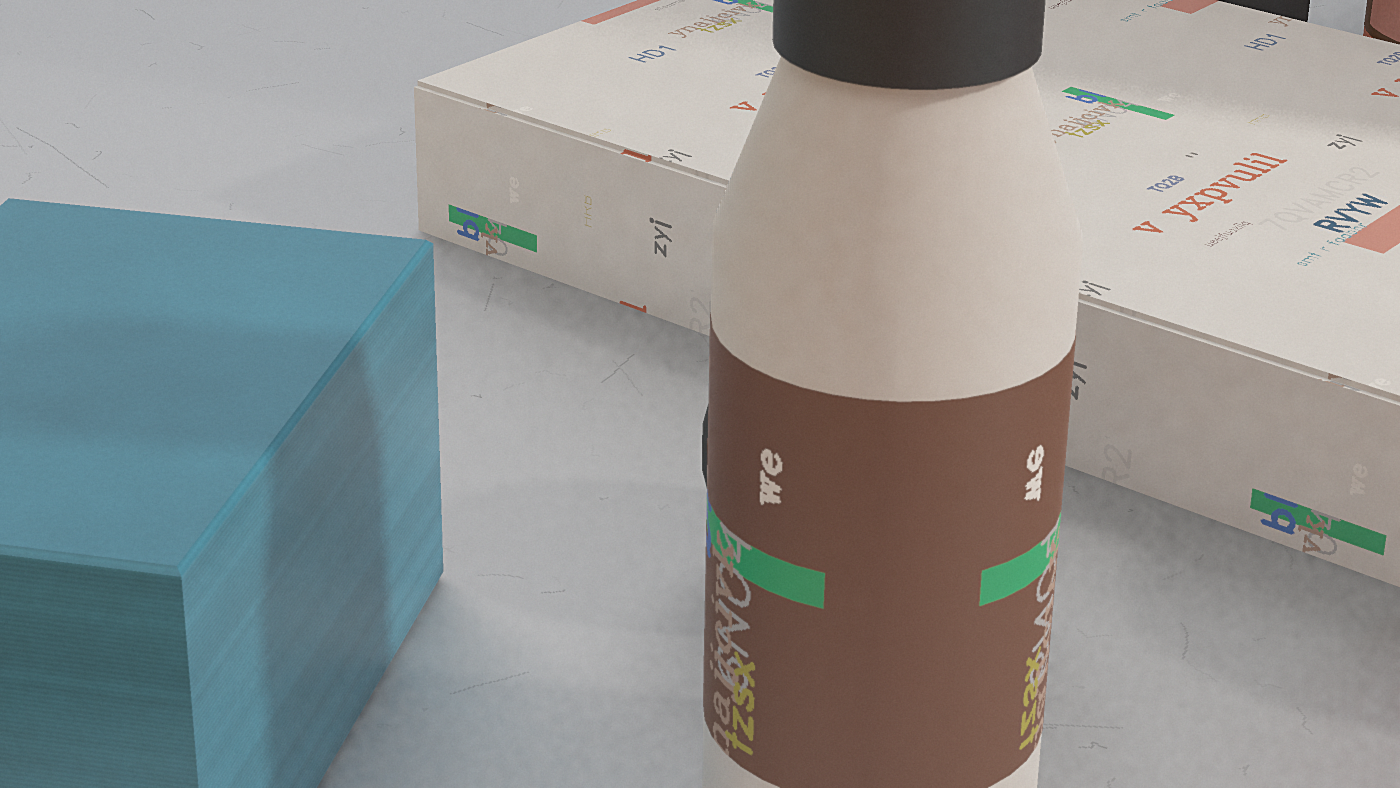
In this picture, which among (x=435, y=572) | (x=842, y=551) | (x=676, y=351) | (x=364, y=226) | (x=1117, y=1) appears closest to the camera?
(x=842, y=551)

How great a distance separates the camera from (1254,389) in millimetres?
407

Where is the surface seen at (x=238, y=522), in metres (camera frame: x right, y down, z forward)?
(-0.053, 0.015, 0.311)

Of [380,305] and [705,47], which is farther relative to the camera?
[705,47]

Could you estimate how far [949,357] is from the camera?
29.9cm

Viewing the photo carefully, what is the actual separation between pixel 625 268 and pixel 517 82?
0.045 meters

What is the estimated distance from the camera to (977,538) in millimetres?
311

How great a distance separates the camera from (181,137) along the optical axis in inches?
21.91

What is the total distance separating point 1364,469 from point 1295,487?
0.041ft

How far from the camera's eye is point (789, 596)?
1.036 ft

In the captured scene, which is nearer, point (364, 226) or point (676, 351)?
point (676, 351)

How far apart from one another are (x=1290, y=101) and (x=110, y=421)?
256 mm

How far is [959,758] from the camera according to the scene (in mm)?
324

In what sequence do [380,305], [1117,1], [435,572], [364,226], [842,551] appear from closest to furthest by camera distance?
[842,551] → [380,305] → [435,572] → [364,226] → [1117,1]

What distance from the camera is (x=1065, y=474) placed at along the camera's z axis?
17.02 inches

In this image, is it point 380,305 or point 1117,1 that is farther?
point 1117,1

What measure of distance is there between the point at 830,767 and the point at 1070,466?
0.124 m

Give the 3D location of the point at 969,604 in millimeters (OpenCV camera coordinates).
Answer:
(31, 24, 314)

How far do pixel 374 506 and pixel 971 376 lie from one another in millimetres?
98

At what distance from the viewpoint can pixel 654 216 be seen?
474 millimetres

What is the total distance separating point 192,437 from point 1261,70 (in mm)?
262

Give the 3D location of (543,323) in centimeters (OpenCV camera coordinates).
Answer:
(-2.7, -1.2, 48.0)

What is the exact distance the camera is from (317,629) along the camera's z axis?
13.56 inches
